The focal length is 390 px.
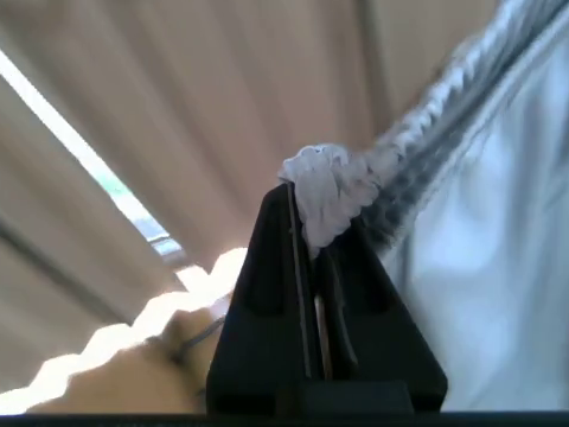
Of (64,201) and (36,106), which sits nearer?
(36,106)

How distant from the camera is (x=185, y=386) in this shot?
3.655ft

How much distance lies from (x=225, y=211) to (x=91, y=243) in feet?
1.233

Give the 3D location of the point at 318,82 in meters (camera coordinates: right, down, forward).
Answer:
(0.088, -0.348, 1.038)

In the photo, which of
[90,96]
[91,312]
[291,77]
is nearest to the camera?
[90,96]

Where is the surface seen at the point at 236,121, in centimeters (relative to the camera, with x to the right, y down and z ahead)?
(-12.4, -23.7, 100.0)

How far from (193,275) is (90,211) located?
400mm

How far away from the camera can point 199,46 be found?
84.9cm

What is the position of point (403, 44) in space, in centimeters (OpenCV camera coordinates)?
(33.4, -47.7, 111.0)

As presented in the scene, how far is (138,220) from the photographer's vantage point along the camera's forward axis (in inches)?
40.84

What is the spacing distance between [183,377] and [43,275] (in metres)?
0.480

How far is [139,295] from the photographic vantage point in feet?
3.991

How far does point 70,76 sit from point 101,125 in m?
0.118

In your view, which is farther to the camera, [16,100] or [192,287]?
[192,287]

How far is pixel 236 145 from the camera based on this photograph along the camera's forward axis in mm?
1049

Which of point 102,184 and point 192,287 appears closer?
point 102,184

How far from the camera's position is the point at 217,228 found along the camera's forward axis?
119.6 centimetres

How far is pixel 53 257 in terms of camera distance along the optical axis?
97.6cm

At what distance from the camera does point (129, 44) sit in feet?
2.555

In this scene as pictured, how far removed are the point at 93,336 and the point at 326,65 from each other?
108.5cm

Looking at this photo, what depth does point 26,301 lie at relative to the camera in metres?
1.036

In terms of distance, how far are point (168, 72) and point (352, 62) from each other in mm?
487

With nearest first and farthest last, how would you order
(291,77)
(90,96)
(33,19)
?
(33,19), (90,96), (291,77)
